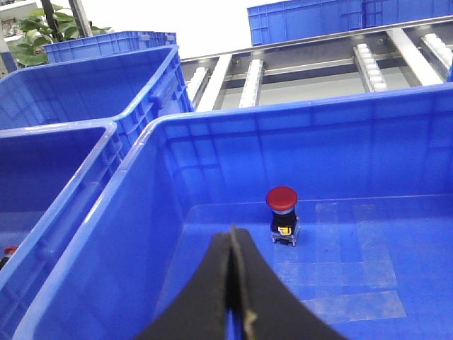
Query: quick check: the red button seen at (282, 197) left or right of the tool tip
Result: Right.
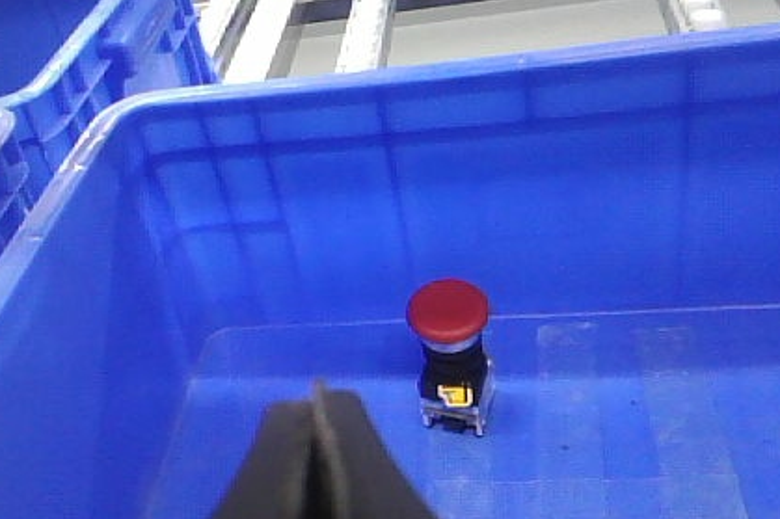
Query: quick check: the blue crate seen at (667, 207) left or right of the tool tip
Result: Right.
